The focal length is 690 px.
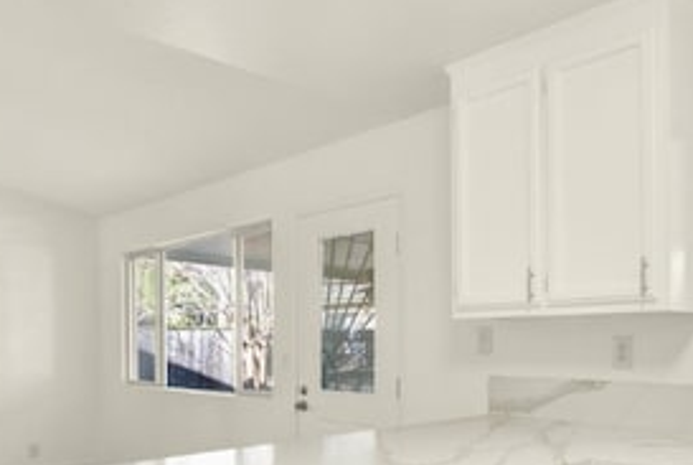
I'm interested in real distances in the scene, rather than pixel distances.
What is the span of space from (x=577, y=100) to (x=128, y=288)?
4786 mm

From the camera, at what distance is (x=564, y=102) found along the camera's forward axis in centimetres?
235

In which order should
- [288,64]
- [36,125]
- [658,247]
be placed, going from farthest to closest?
[36,125]
[288,64]
[658,247]

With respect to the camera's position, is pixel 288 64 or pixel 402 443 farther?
pixel 288 64

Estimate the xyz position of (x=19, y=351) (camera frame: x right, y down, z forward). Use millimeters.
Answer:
(-2621, 1024, 6044)

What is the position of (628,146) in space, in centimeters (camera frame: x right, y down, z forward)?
(91, -27, 216)

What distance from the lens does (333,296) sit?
13.0ft

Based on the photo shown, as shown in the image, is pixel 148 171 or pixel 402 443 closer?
pixel 402 443

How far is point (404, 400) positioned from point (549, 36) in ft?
5.98

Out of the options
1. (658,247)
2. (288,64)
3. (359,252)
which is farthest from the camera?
(359,252)

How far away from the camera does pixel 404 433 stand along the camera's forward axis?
237 centimetres

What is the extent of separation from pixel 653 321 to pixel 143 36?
2.27m

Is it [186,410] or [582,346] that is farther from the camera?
[186,410]

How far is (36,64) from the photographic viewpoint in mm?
3691

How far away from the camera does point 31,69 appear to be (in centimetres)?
377

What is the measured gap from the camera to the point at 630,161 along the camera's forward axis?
2.15 m

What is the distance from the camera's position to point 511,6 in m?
2.37

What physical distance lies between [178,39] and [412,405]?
1.89m

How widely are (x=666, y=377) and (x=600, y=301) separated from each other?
429 mm

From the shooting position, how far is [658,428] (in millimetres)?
2233

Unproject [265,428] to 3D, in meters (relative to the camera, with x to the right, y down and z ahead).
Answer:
(-0.49, 1.26, 4.38)

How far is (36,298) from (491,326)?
4516mm

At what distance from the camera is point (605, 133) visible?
7.29 ft
